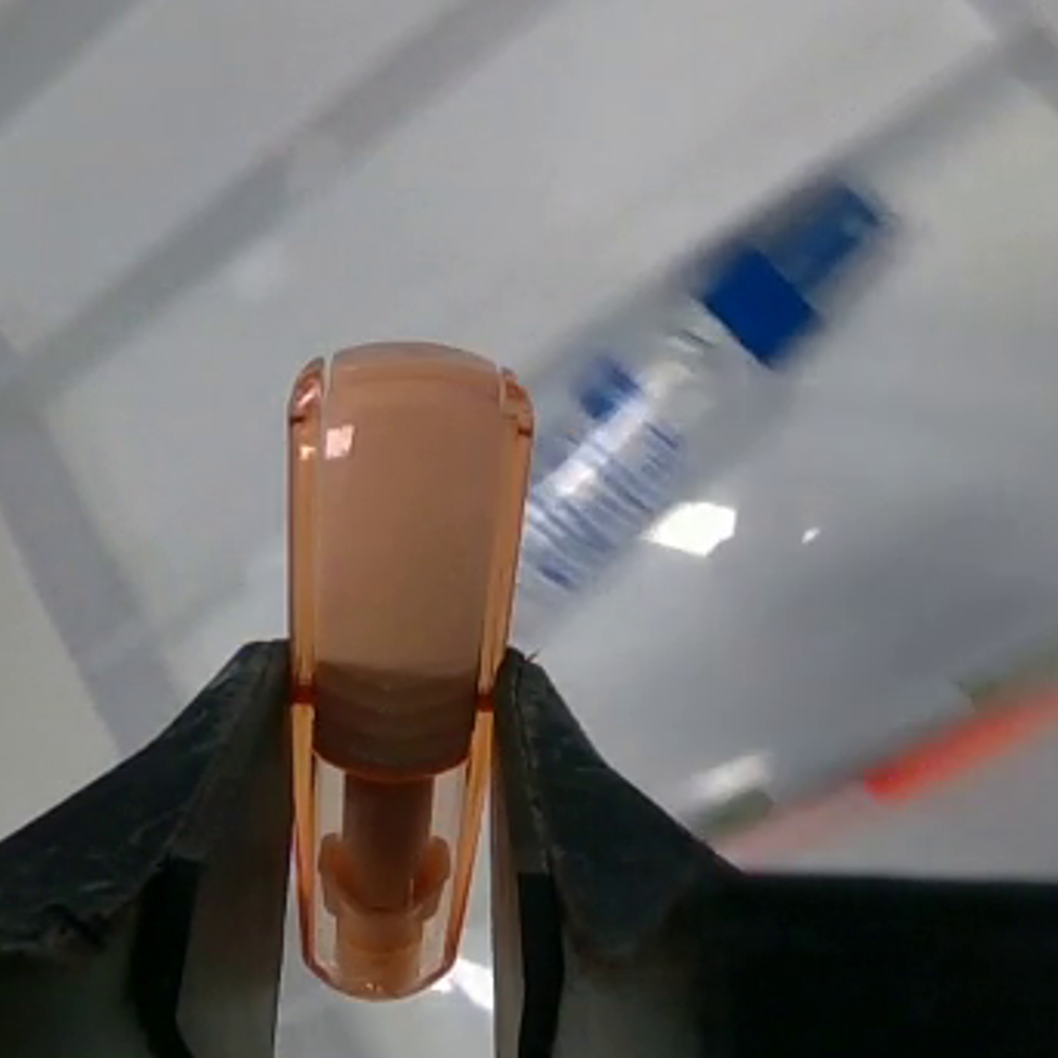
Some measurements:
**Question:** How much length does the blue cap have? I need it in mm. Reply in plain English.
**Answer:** I'd put the blue cap at 41 millimetres.

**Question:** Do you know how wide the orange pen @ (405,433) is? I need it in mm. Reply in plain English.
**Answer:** That'd be about 22 millimetres.

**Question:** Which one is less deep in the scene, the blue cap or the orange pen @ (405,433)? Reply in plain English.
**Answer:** It's the orange pen.

